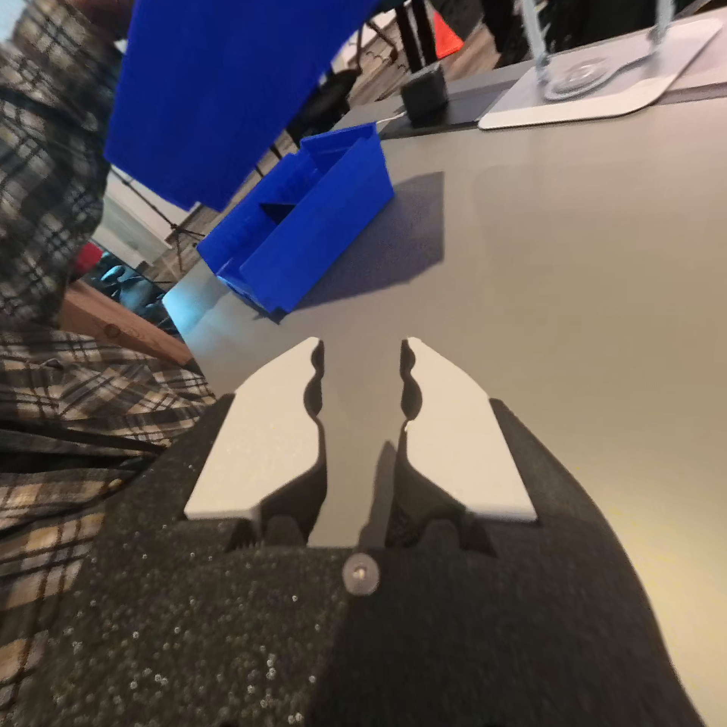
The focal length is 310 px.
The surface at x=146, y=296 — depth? Roughly 2.169 m.
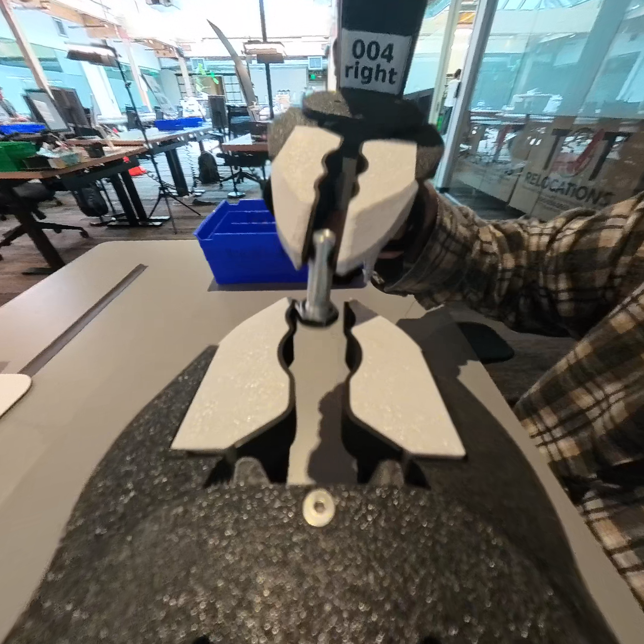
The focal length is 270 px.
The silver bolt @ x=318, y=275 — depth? Roughly 0.101 m.
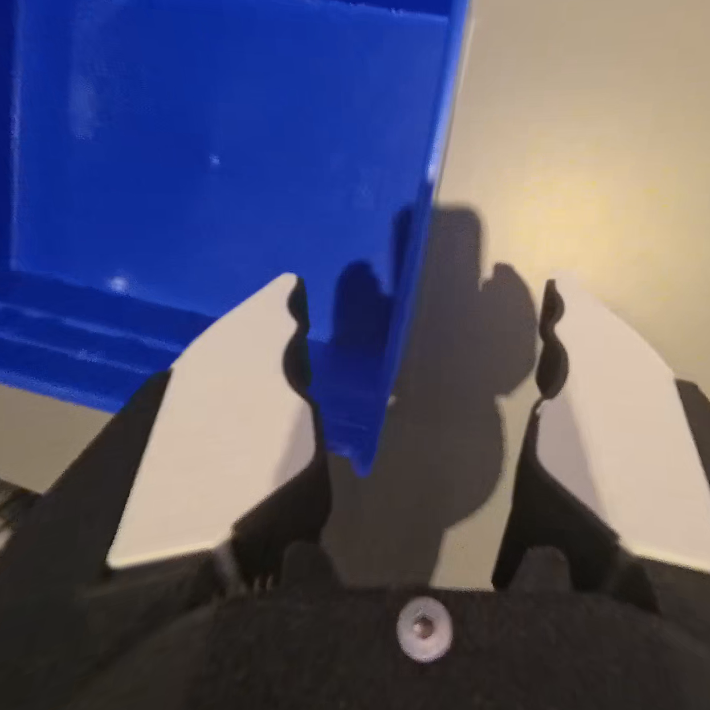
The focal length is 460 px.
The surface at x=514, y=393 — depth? Roughly 0.252 m.
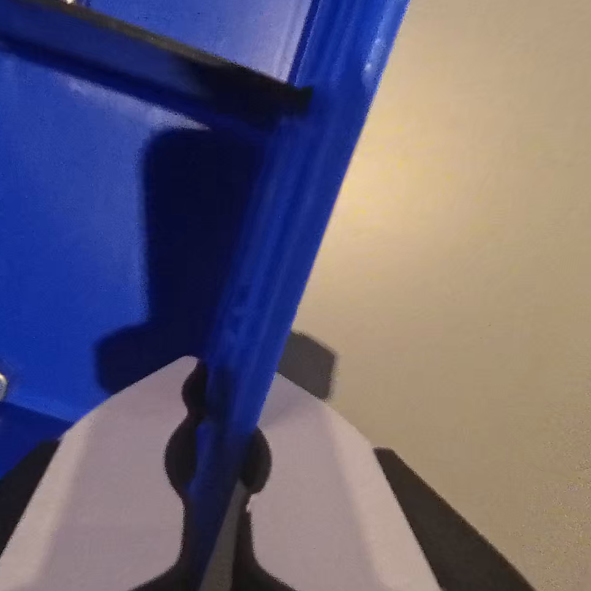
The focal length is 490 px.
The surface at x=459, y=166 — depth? Roughly 0.188 m.
